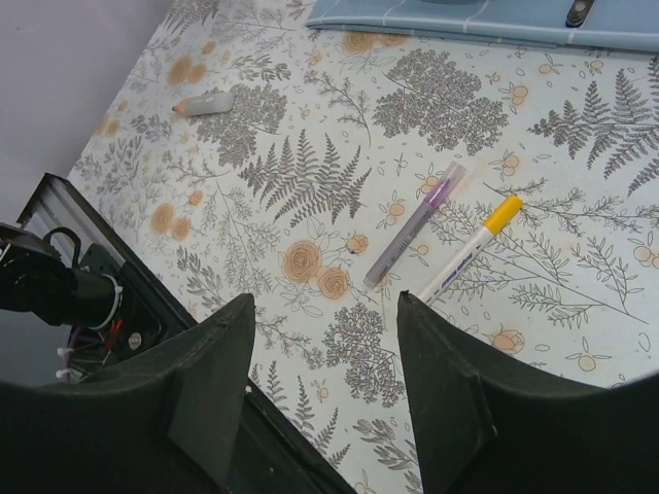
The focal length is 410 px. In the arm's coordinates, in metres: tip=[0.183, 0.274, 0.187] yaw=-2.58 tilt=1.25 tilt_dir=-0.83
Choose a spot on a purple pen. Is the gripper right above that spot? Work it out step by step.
Purple pen: pixel (449, 179)
Spot straight below the gripper: (444, 346)
Error right in the picture ≈ 0.018 m
Error up in the picture ≈ 0.124 m
Picture right, in the arm's axes = (cos(yaw), sin(yaw)) = (cos(-2.58), sin(-2.58)) = (-0.846, -0.533)
Picture up, in the arm's axes = (-sin(yaw), cos(yaw)) = (0.533, -0.846)
Move = error right × picture right + error up × picture up = 0.018 × (-0.846, -0.533) + 0.124 × (0.533, -0.846) = (0.051, -0.114) m
Goal = tip + move = (0.183, 0.274) + (0.051, -0.114) = (0.234, 0.160) m
Distance to move = √(0.051² + (-0.114)²) = 0.125 m
Lined up (within 0.02 m)? 0.125 ≥ 0.02, so no
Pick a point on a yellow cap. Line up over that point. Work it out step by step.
Yellow cap: pixel (505, 213)
Spot straight below the gripper: (444, 346)
Error right in the picture ≈ 0.053 m
Error up in the picture ≈ 0.090 m
Picture right, in the arm's axes = (cos(yaw), sin(yaw)) = (cos(-2.58), sin(-2.58)) = (-0.846, -0.533)
Picture up, in the arm's axes = (-sin(yaw), cos(yaw)) = (0.533, -0.846)
Move = error right × picture right + error up × picture up = 0.053 × (-0.846, -0.533) + 0.090 × (0.533, -0.846) = (0.003, -0.104) m
Goal = tip + move = (0.183, 0.274) + (0.003, -0.104) = (0.186, 0.170) m
Distance to move = √(0.003² + (-0.104)²) = 0.104 m
Lined up already (within 0.02 m)? 0.104 ≥ 0.02, so no
